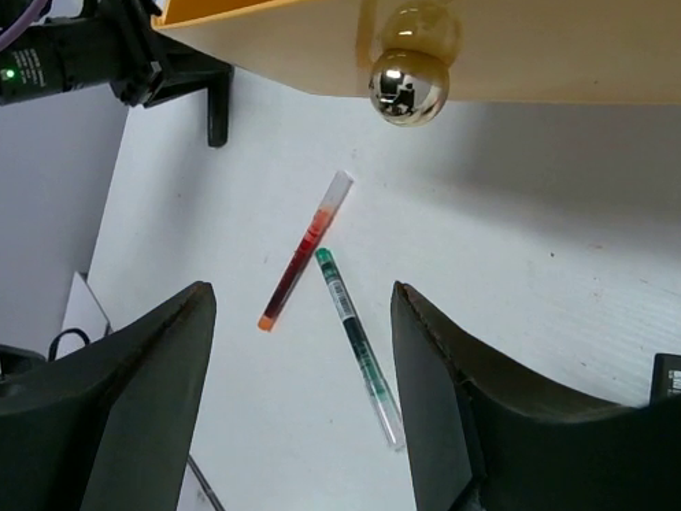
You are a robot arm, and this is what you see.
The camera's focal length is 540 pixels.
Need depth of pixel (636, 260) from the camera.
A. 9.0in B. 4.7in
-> A.
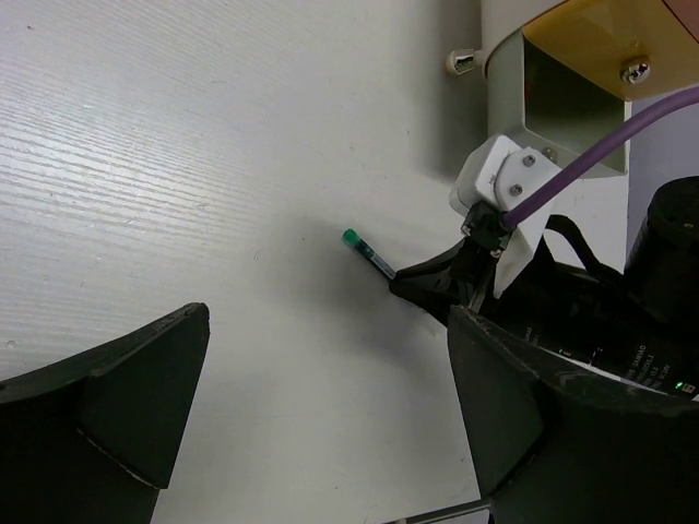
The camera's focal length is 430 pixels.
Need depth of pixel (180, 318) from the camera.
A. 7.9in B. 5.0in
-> B.
